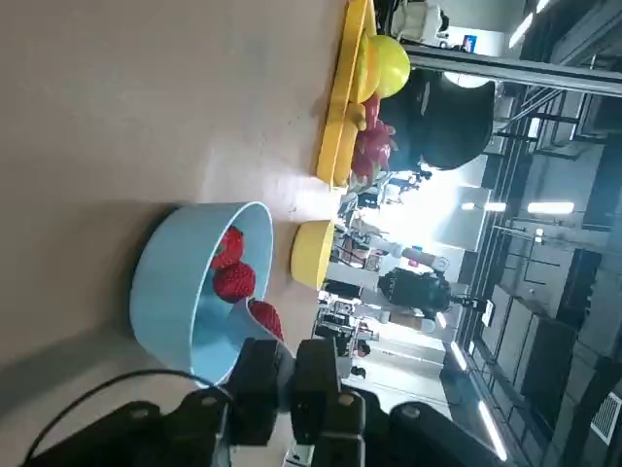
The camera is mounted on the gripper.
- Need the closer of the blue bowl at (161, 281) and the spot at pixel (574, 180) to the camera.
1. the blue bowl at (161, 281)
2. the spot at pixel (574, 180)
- 1
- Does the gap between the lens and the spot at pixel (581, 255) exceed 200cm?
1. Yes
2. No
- 1
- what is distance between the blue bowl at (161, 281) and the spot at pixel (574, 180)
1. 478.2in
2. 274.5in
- 2
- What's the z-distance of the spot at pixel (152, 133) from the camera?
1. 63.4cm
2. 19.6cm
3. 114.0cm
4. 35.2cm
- 2
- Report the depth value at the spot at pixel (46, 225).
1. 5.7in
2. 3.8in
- 1
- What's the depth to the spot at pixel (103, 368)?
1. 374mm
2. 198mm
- 2
